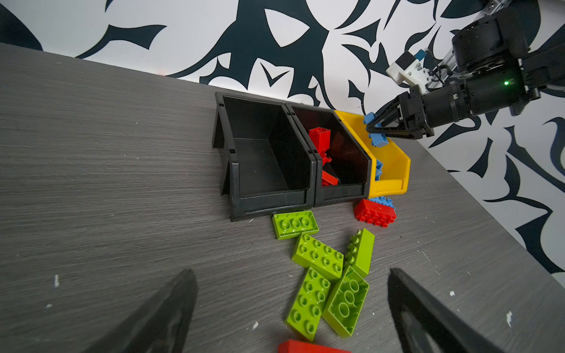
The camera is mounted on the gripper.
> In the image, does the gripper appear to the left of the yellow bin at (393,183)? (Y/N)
Y
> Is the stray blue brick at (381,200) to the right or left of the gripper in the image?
right
